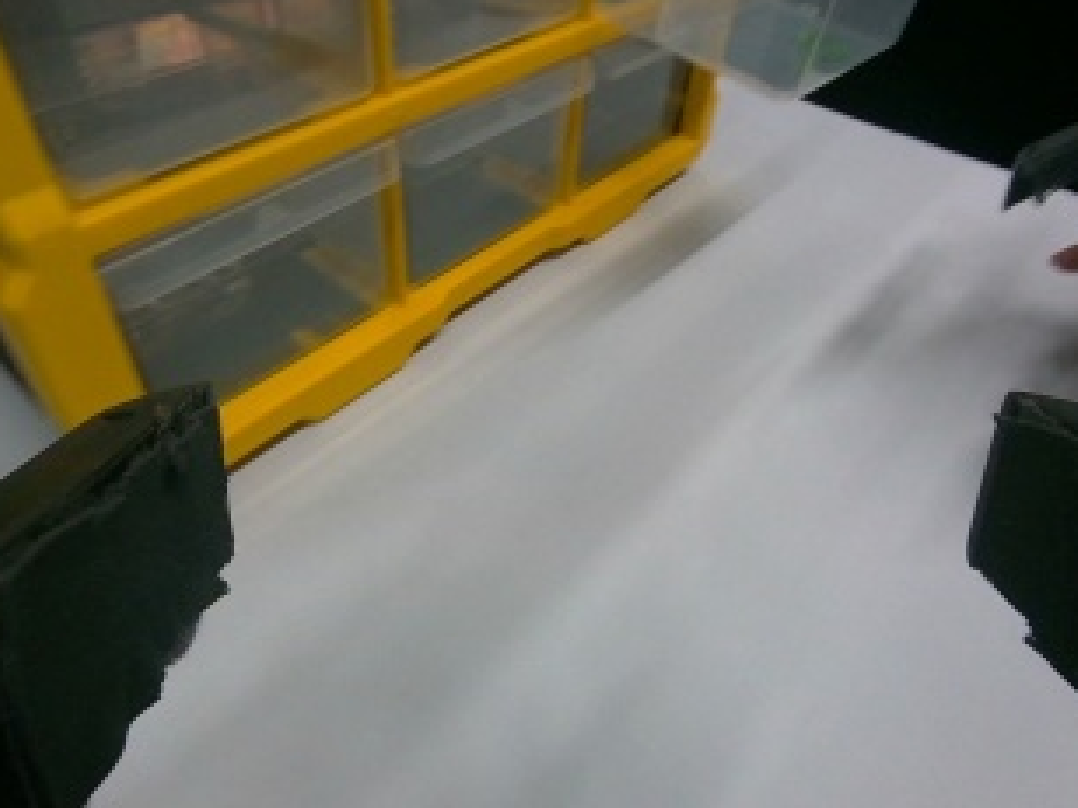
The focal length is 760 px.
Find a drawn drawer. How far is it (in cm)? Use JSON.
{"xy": [792, 22], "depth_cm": 28.9}
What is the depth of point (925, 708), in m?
0.25
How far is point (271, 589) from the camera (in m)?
0.26
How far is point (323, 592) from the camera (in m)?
0.26
